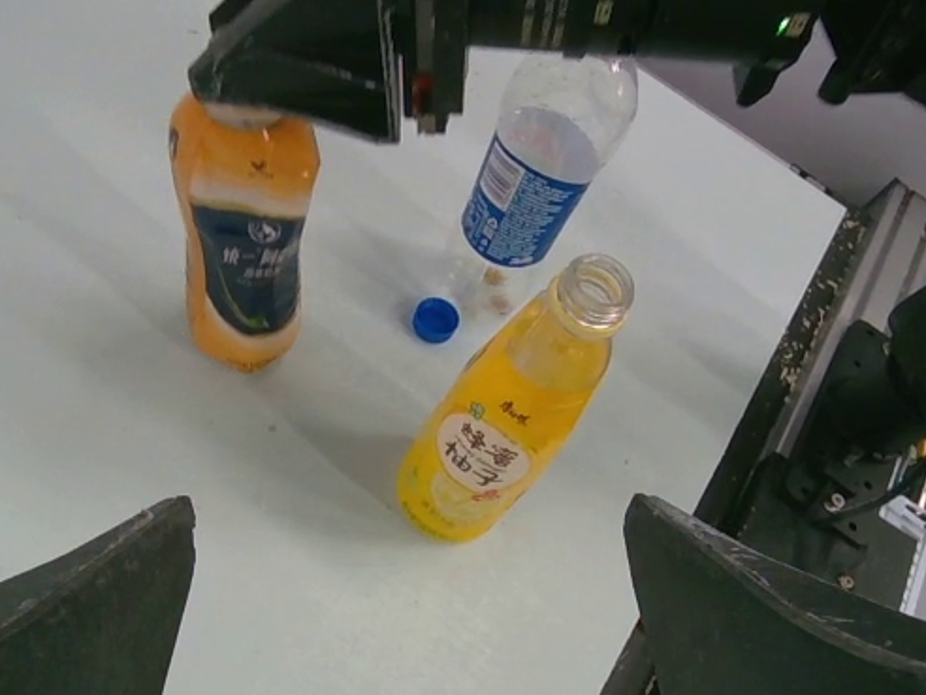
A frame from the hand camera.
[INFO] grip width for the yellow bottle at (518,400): 5.4 centimeters.
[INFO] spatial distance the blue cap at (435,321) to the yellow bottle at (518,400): 21.2 centimeters.
